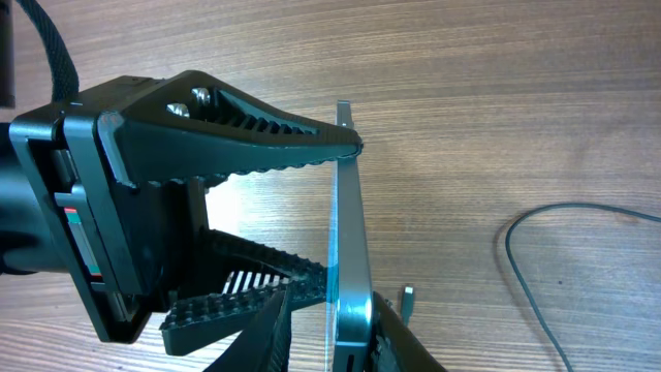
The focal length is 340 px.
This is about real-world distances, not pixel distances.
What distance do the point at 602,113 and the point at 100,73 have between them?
2.176 feet

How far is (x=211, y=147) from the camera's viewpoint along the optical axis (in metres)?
0.106

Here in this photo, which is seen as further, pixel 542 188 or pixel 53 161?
pixel 542 188

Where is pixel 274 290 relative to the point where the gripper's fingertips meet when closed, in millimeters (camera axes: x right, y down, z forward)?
(-25, 15, 64)

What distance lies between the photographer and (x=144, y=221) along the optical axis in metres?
0.123

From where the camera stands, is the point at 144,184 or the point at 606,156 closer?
the point at 144,184

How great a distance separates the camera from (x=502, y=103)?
38.8 cm

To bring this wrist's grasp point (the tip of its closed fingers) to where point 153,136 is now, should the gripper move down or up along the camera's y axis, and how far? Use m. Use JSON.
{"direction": "up", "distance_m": 0.049}

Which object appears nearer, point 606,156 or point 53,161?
point 53,161

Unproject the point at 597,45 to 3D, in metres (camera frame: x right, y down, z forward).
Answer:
(0.313, -0.161, 0.384)

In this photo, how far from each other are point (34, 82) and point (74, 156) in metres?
0.587

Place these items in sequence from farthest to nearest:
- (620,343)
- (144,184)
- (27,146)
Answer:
(620,343), (144,184), (27,146)

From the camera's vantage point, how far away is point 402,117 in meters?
0.405

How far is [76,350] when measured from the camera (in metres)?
0.414

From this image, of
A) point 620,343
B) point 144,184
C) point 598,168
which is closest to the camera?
point 144,184

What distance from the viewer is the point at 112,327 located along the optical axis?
0.137m

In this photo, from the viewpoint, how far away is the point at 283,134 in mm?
117

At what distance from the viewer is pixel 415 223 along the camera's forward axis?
377 millimetres

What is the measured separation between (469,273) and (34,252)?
1.175 feet

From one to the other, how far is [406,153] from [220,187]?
0.235m

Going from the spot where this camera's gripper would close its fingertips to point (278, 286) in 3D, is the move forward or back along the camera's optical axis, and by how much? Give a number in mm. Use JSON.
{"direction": "forward", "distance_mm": 66}

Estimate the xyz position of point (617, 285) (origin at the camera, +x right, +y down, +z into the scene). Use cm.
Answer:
(29.1, 10.1, 33.3)

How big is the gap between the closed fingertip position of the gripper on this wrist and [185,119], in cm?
7.1

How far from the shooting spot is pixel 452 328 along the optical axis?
1.150 feet

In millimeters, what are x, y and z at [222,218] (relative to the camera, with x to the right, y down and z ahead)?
(-130, 41, 417)

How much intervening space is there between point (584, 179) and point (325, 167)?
28.3 centimetres

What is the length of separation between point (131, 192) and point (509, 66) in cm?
42.5
